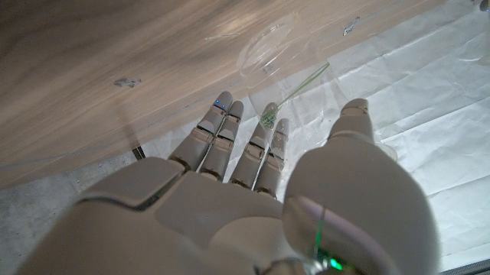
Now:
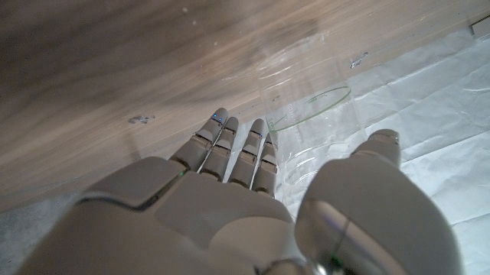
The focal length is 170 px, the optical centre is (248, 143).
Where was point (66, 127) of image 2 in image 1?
[51, 85]
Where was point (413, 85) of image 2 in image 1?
[408, 56]
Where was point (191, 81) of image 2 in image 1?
[173, 37]
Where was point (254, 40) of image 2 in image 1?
out of view
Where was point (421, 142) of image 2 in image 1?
[412, 114]
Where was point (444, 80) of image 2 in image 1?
[440, 50]
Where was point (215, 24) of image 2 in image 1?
out of view
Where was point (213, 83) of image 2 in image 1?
[196, 43]
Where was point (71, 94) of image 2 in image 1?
[50, 42]
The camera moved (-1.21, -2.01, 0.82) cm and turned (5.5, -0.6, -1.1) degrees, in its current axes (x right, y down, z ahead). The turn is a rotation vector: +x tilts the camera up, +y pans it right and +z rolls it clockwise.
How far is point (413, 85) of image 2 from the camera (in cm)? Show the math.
Same point in image 1: (408, 56)
Lens distortion: small, but non-square pixels can throw off triangulation
Estimated depth ~ 56.1 cm
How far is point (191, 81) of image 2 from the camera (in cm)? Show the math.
Same point in image 1: (173, 37)
Lens distortion: small, but non-square pixels can throw off triangulation
Estimated depth ~ 13.6 cm
